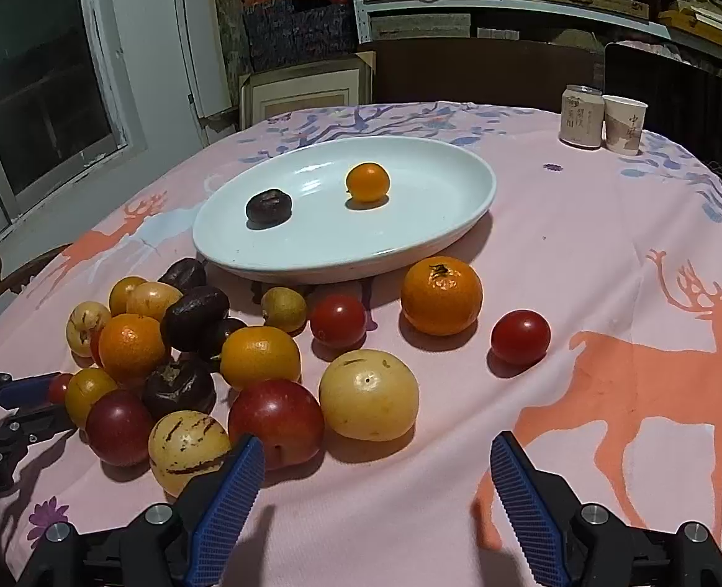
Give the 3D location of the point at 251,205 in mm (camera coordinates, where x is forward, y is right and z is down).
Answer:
(328, -98, -80)

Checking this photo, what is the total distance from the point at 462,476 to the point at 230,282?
217mm

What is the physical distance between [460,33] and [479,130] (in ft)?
3.348

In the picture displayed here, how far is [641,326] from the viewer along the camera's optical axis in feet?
0.621

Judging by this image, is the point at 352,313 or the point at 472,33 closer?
the point at 352,313

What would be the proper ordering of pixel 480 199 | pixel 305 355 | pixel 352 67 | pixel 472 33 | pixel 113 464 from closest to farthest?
pixel 113 464 → pixel 305 355 → pixel 480 199 → pixel 472 33 → pixel 352 67

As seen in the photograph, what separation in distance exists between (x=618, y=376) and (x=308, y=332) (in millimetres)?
179

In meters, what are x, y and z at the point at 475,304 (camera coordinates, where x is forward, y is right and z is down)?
(0.193, 0.060, 0.005)

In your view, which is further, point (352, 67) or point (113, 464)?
point (352, 67)

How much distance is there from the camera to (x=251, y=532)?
0.129 meters

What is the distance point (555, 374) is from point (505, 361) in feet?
0.087

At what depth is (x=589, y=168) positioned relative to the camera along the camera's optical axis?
1.294 feet

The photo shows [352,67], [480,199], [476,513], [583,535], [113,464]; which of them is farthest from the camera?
[352,67]

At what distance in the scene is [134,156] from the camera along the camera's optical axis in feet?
4.158

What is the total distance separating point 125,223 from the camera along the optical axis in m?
0.429

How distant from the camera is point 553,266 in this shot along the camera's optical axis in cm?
24.3

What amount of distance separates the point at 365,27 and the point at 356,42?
9.6 centimetres

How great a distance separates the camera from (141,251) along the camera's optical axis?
352 millimetres

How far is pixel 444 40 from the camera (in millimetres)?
1190

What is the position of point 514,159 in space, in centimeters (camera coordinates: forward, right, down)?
(42.4, 18.4, -16.9)

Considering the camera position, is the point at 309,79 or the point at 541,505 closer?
the point at 541,505

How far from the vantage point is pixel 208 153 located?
608mm

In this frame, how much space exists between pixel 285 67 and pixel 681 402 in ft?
5.906
